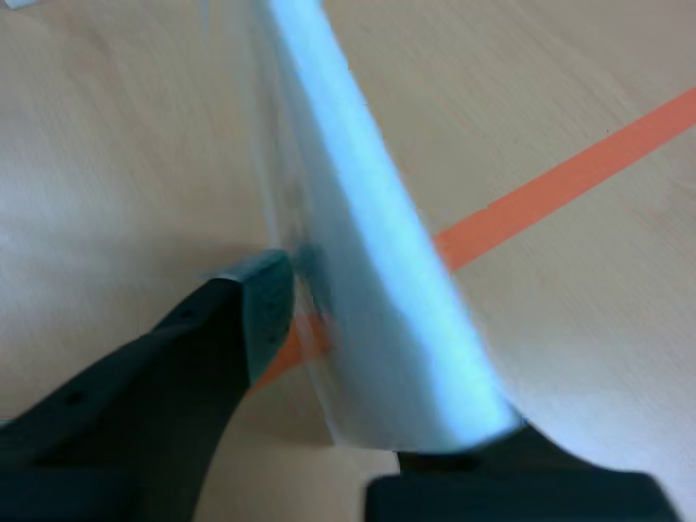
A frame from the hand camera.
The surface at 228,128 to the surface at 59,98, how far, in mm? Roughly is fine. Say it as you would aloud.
One hundred four millimetres
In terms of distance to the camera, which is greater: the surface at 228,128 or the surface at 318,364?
The surface at 228,128
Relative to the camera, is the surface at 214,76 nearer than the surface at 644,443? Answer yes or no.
No
